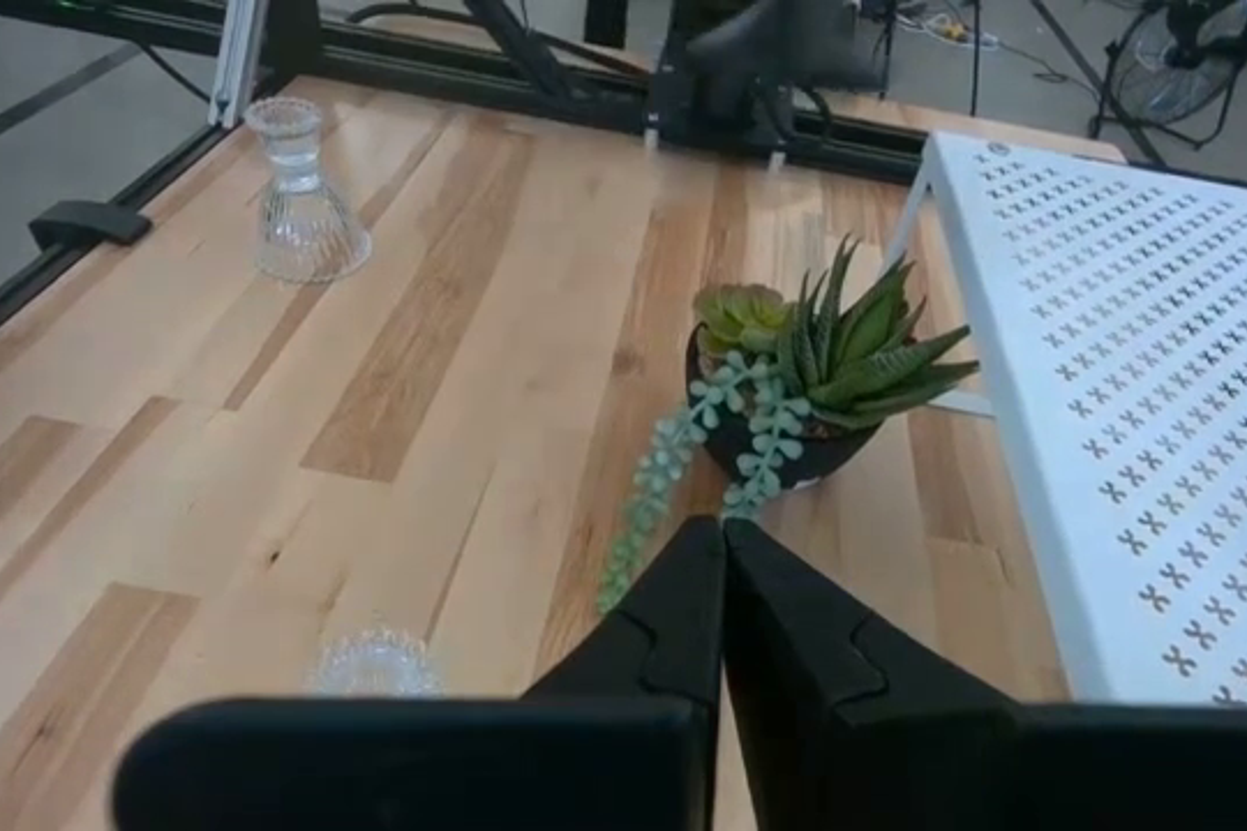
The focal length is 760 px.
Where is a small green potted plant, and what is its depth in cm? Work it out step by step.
Pixel: (804, 370)
Edges: (697, 326), (794, 486)
Apparent span = sqrt((794 - 697)**2 + (486 - 326)**2) = 187 px
Real span ~ 8.8 cm
Distance = focal length * real span / apparent span = 760 * 8.8 / 187 = 35.8 cm
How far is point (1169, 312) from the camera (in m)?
0.265
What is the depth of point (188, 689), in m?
0.278
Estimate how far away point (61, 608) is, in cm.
29.2
